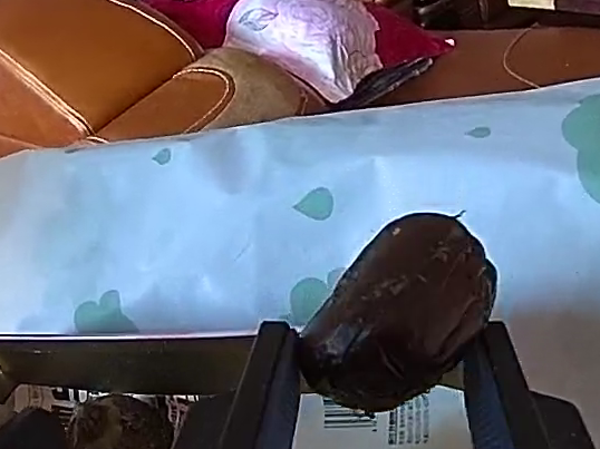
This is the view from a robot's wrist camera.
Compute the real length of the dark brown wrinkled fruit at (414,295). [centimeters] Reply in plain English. The estimate for the length of the dark brown wrinkled fruit at (414,295) is 3.7 cm.
